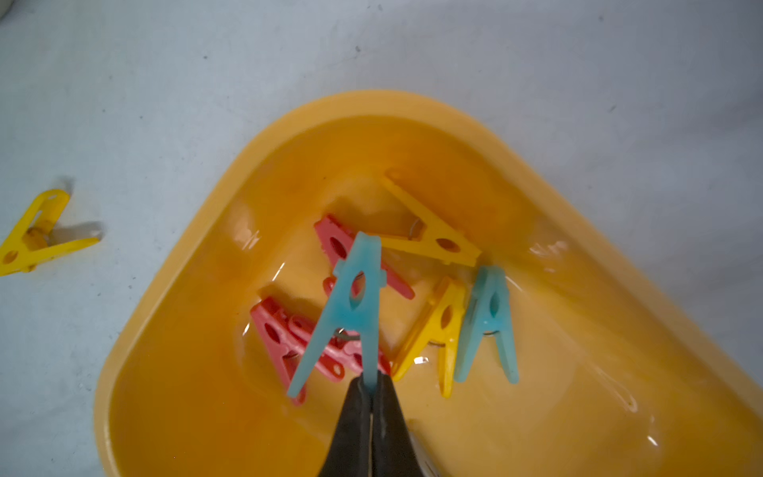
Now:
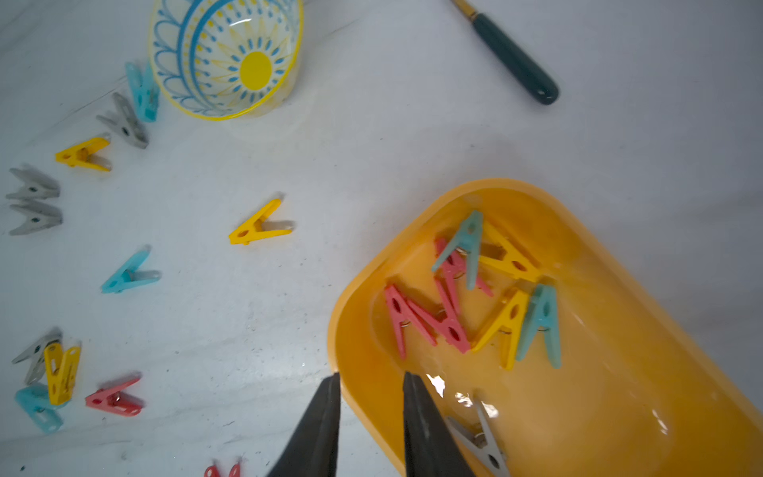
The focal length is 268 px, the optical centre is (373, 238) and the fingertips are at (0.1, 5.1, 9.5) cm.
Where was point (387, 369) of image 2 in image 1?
[278, 422]
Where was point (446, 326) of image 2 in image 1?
[350, 352]
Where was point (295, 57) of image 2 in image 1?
out of view
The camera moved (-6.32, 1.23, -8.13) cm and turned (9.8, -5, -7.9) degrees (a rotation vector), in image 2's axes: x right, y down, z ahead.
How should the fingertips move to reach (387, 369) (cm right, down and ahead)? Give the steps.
In image 1: (278, 422)
Lens distortion: small
Corrected for the turn = (278, 422) rotated by (-9.8, 5, 7.9) degrees = (262, 475)
Shift in x = 262 - 387 = -125 px
Pixels from centre = 262 - 373 = -111 px
Depth = (focal length × move right - pixels from centre × move ahead) / shift = (268 × (-6.32) - (-111) × (-8.13)) / (-125) = (-1693.76 - 902.43) / (-125) = -2596.19 / (-125) = 20.8 cm
Right of the camera ≈ 1.1 cm
Down from the camera ≈ 9.5 cm
Offset = (right, down, depth) - fingertips = (1.1, 9.5, 20.8) - (0.1, 5.1, 9.5) = (1.0, 4.4, 11.3) cm
Between the fingers? no
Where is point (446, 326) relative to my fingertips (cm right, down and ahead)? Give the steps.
In image 1: (350, 352)
Lens distortion: small
Corrected for the turn = (350, 352) rotated by (-9.8, 5, 7.9) degrees = (352, 407)
Shift in x = 352 - 446 = -94 px
Pixels from centre = 352 - 373 = -21 px
Depth = (focal length × move right - pixels from centre × move ahead) / shift = (268 × (-6.32) - (-21) × (-8.13)) / (-94) = (-1693.76 - 170.73) / (-94) = -1864.49 / (-94) = 19.8 cm
Right of the camera ≈ 5.4 cm
Down from the camera ≈ 6.1 cm
Offset = (right, down, depth) - fingertips = (5.4, 6.1, 19.8) - (0.1, 5.1, 9.5) = (5.3, 1.0, 10.3) cm
Between the fingers? no
